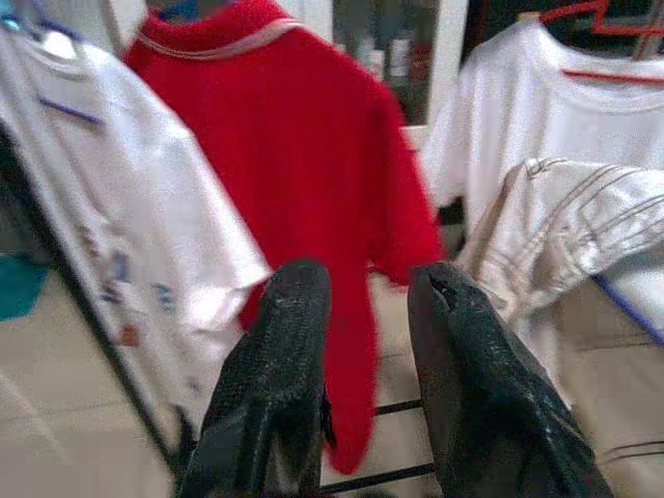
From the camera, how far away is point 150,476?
0.833 meters

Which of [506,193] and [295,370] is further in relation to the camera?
[506,193]

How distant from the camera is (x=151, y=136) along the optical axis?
1.014 ft

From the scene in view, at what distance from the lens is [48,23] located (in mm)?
308

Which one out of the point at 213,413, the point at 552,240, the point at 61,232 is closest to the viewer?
the point at 213,413

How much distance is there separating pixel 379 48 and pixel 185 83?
736 mm

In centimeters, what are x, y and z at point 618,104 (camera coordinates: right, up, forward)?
(33.3, 17.3, 49.1)

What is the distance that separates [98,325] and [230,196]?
26.2 centimetres

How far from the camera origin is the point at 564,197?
0.308 metres

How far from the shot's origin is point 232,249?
1.148 ft

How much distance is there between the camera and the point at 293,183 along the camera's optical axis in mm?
378

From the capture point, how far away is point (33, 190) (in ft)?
1.339

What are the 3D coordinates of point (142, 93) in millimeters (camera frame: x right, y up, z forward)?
(-137, 111, 294)

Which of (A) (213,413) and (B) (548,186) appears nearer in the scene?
(A) (213,413)

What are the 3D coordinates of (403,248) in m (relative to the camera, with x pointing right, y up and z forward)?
(0.055, 0.002, 0.348)

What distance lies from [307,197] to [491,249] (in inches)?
6.53

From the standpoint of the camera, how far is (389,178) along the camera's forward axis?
1.077ft

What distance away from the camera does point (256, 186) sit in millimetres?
395

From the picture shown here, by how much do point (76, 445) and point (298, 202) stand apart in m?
0.857

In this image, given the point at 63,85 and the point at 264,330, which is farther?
the point at 63,85

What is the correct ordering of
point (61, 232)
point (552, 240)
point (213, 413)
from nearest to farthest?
point (213, 413) < point (552, 240) < point (61, 232)

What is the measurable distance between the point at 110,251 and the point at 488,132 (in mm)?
491

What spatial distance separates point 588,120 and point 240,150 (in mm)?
424
